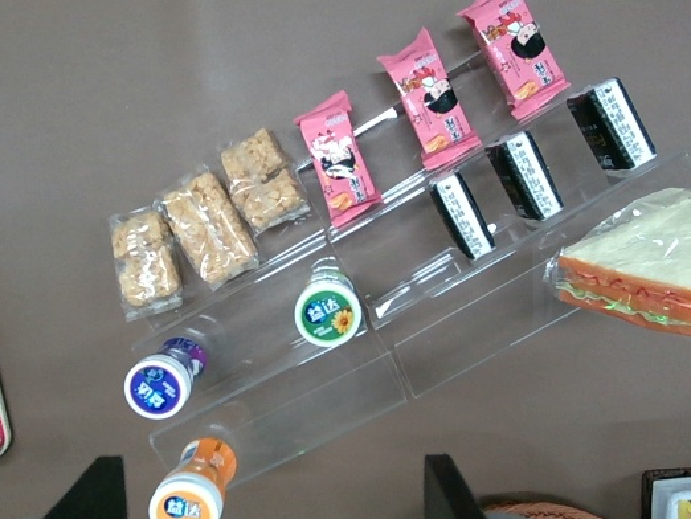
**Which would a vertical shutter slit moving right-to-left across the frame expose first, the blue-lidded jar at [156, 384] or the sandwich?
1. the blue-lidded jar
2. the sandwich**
2.

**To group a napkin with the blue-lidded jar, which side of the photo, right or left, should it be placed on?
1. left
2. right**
1.

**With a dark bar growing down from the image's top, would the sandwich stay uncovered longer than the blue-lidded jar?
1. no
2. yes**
1.

